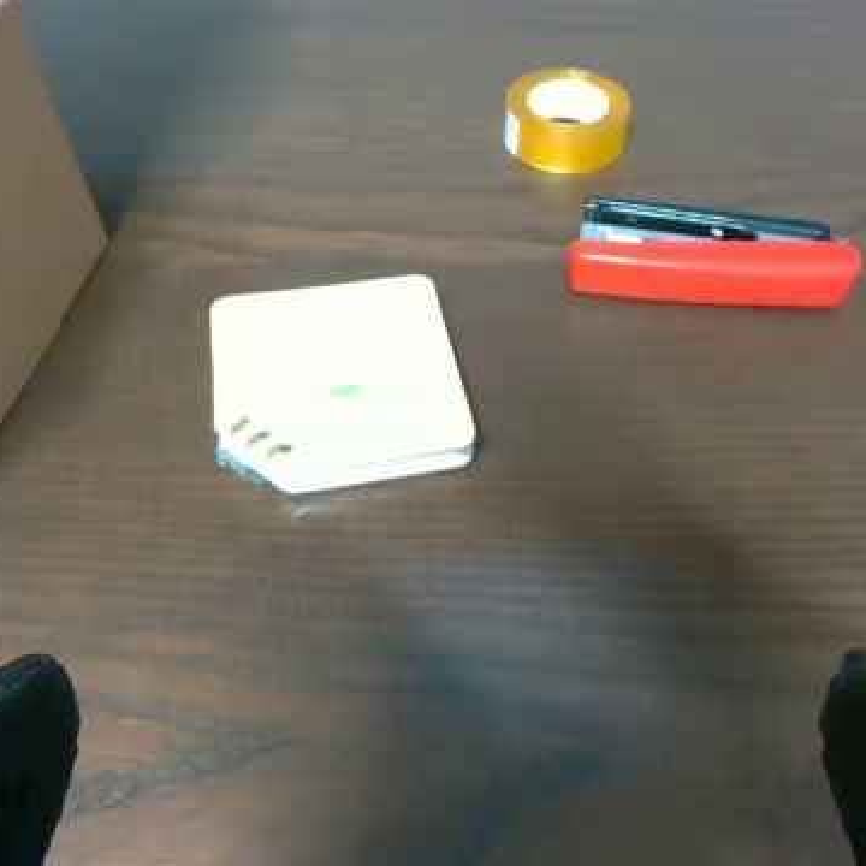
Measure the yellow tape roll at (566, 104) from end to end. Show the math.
Actual size ~ 5.2 cm
Edges: (506, 120), (626, 120)
Size in pixels = 626 - 506 = 120 px
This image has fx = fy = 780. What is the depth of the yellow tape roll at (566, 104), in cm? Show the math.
Depth = focal length * actual size / size in pixels = 780 * 5.2 / 120 = 33.8 cm
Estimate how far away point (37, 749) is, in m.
0.087
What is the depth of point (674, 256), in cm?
27.9
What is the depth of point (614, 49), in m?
0.406
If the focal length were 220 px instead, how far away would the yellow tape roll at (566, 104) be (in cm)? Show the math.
Depth = focal length * actual size / size in pixels = 220 * 5.2 / 120 = 9.5 cm
